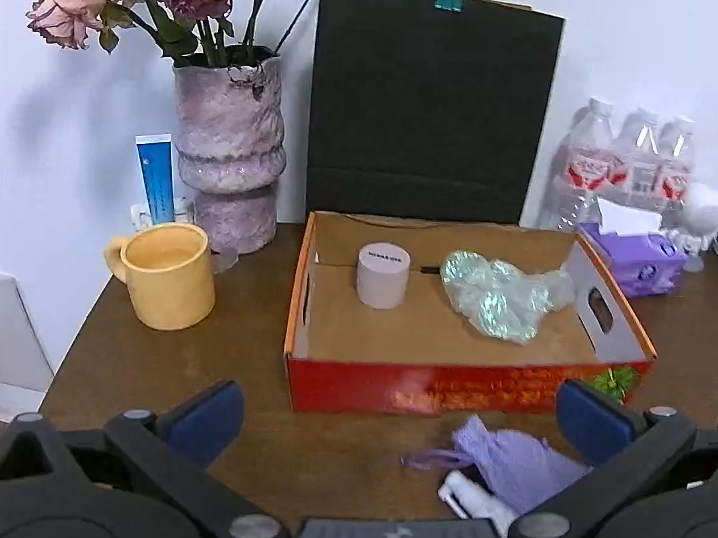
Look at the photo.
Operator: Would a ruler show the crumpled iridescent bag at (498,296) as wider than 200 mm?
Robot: no
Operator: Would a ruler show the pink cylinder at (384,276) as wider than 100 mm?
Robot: no
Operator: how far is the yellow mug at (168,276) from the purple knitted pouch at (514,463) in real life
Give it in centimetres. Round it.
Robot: My estimate is 34 cm.
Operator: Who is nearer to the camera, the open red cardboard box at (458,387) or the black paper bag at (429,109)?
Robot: Pretty sure it's the open red cardboard box.
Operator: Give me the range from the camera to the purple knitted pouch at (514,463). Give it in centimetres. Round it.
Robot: Around 34 cm.
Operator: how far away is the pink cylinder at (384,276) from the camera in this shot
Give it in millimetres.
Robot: Roughly 503 mm from the viewpoint.
